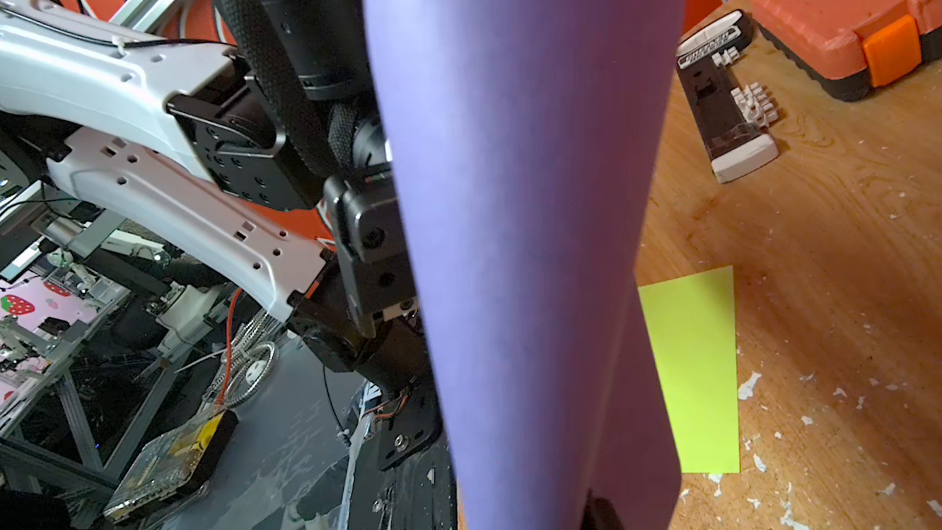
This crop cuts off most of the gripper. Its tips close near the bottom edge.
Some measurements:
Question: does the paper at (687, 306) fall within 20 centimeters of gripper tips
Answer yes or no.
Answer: No.

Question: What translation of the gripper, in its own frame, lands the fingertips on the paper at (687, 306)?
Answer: Right by 10.7 centimeters, down by 10.4 centimeters and forward by 24.5 centimeters.

